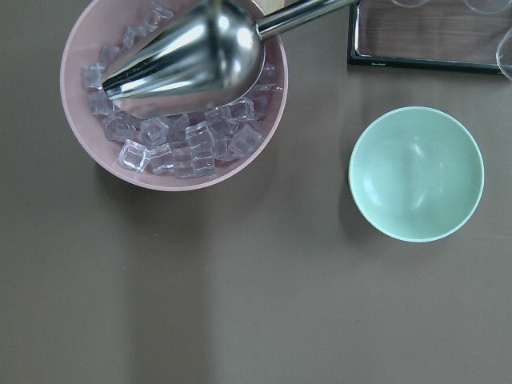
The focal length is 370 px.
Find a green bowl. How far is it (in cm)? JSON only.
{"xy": [417, 166], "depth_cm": 40.7}
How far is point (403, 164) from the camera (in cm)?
40.9
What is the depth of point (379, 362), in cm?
40.7
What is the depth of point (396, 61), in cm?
41.4
